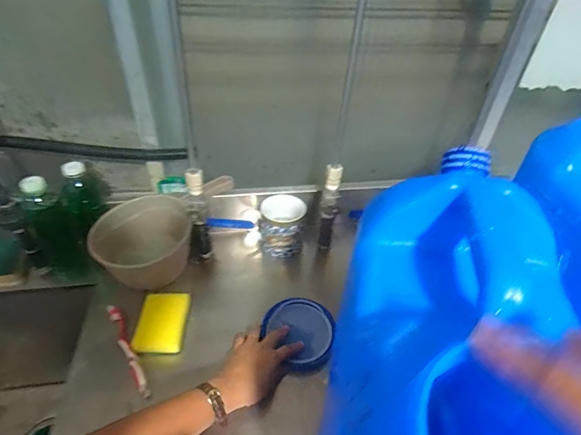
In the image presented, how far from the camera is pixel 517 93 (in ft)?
2.53

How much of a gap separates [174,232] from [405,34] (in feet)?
2.21

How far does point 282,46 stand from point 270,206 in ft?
1.31

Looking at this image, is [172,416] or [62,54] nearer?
[172,416]

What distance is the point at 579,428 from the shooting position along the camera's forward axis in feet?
0.41

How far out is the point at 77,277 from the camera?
2.455 feet

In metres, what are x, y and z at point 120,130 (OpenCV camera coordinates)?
(-0.362, -0.186, 0.816)

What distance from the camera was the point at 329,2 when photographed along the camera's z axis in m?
0.86

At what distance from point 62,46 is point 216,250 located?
535 mm

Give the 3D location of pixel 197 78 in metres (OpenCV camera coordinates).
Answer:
(-0.204, -0.306, 0.840)

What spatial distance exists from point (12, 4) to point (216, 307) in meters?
0.63

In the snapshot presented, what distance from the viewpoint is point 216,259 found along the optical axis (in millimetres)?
774

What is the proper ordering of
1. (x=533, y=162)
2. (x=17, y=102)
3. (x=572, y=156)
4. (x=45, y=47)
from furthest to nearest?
(x=45, y=47) → (x=17, y=102) → (x=533, y=162) → (x=572, y=156)

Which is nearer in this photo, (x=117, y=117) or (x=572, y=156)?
(x=572, y=156)

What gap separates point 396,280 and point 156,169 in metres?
0.65

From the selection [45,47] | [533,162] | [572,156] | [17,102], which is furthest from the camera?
[45,47]

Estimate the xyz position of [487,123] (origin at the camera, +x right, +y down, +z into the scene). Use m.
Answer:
(0.413, -0.199, 0.804)

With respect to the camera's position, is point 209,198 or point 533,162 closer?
point 533,162

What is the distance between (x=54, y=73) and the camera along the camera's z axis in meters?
0.90

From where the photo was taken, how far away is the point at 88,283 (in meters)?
0.73

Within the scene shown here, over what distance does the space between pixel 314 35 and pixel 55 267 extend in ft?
2.43

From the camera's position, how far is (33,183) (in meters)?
0.61

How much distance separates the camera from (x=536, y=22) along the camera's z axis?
68.3 centimetres
